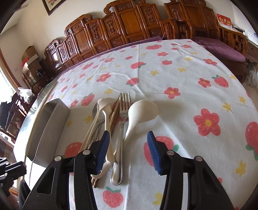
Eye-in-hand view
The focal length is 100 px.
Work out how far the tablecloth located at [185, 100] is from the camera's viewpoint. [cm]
17.2 cm or so.

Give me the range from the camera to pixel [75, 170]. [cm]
5.3 cm or so.

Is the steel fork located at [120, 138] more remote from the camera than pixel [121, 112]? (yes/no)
no

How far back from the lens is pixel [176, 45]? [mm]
That's 359 mm.

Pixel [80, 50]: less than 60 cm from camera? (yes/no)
no

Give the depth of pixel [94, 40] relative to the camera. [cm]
The camera is 102.6 cm from pixel [94, 40].

